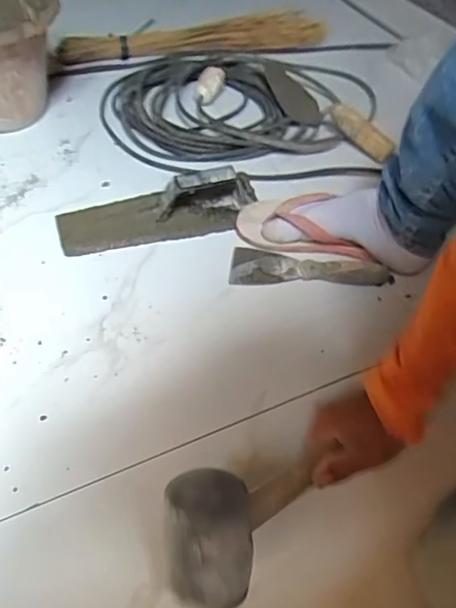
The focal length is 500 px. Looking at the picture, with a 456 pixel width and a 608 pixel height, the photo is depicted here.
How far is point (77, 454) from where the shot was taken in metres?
0.500

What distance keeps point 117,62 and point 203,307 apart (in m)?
0.697

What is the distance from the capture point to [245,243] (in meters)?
0.747

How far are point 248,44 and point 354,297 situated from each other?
73.7 centimetres

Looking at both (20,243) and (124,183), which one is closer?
(20,243)

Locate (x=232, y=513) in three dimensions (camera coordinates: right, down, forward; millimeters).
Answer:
(3, 139, 314)

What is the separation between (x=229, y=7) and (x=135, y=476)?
6.110 ft

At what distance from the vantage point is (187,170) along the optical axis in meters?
0.878

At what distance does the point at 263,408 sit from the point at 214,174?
36.7 centimetres

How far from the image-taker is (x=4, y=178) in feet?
2.696

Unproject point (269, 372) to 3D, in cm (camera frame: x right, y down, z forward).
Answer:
(4.8, 8.6, 60.0)

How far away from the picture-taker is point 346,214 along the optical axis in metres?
0.704

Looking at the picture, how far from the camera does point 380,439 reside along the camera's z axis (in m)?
0.424

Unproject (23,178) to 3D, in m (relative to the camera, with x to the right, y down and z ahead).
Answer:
(-0.338, -0.201, 0.828)

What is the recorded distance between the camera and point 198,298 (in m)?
0.674

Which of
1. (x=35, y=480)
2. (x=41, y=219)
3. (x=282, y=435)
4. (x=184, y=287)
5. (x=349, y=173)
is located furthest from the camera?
(x=349, y=173)

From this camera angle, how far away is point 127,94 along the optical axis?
3.332 feet

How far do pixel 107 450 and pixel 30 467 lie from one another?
0.269 ft

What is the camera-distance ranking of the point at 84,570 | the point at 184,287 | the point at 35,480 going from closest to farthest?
the point at 84,570 → the point at 35,480 → the point at 184,287

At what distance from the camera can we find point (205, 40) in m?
1.169

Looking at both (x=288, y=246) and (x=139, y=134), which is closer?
(x=288, y=246)

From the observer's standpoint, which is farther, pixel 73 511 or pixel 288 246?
pixel 288 246

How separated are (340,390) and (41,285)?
410 mm
